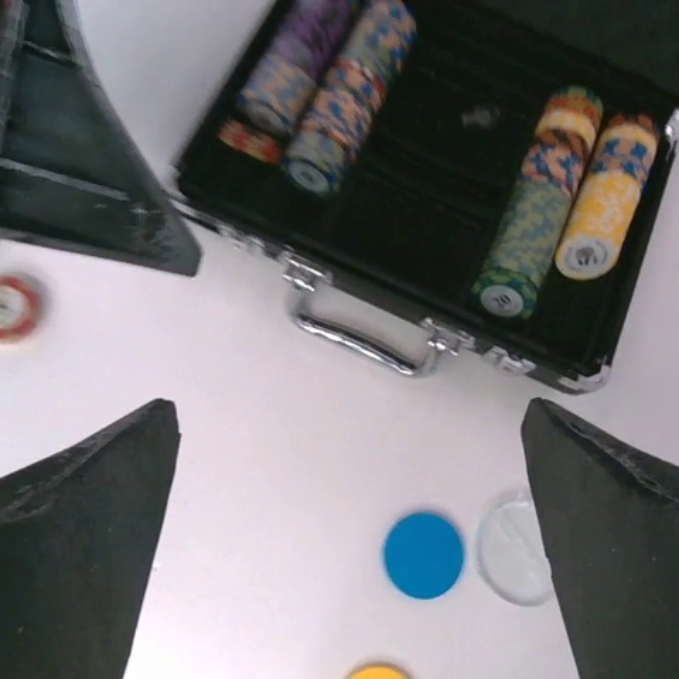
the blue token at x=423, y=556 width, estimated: 5.1 centimetres
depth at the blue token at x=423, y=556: 37.1 centimetres
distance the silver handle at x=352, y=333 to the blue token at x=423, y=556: 14.6 centimetres
